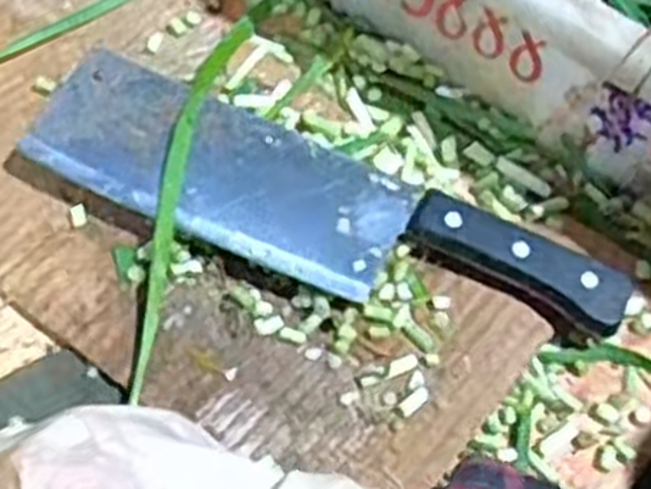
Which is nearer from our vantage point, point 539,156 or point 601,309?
point 601,309

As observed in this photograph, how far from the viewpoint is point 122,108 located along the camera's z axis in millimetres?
476

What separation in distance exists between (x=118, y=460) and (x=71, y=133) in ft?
0.682

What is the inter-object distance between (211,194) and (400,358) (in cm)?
11.0

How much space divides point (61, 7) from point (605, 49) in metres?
0.274

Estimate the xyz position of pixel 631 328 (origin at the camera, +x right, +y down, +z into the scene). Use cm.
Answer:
(13.8, 3.8, 46.8)

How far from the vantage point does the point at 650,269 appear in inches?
18.80

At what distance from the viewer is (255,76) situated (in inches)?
19.91

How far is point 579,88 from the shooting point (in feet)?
1.534

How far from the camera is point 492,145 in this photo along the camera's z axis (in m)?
0.504

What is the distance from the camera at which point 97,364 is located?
0.435 m

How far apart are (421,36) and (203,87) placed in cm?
11.4

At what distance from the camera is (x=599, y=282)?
17.49 inches

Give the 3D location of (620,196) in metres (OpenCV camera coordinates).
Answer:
(0.142, -0.023, 0.500)

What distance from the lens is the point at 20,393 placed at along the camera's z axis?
42.8cm

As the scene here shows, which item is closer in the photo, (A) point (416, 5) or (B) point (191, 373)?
(B) point (191, 373)

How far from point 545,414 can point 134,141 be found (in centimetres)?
21.7

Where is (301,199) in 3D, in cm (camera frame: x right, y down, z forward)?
(-1.1, -2.0, 46.1)

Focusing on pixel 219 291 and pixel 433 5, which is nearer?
pixel 219 291

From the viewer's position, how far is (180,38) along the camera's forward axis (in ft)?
1.699

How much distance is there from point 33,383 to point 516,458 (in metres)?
0.202
